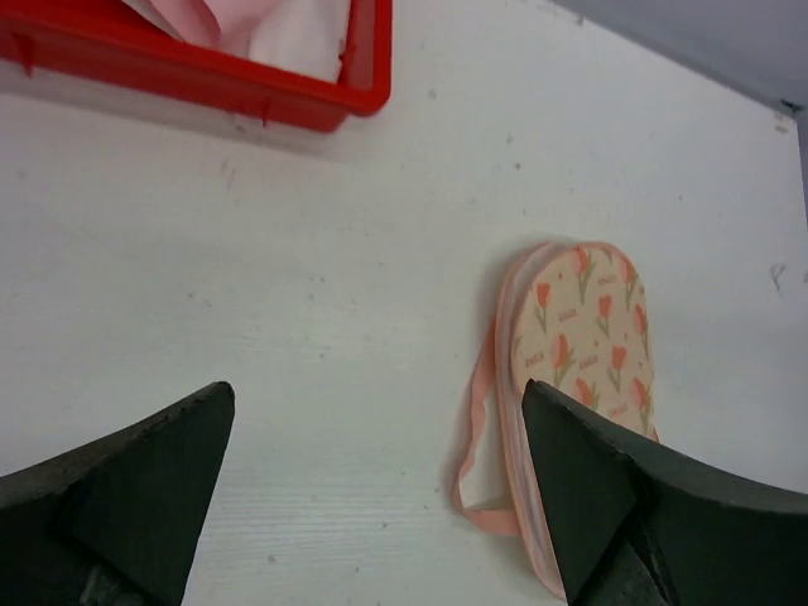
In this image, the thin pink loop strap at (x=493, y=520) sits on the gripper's right.
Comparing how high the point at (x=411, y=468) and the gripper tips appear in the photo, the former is lower.
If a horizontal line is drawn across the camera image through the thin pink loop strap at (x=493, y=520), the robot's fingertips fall above it.
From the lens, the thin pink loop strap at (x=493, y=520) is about 0.400 meters away.
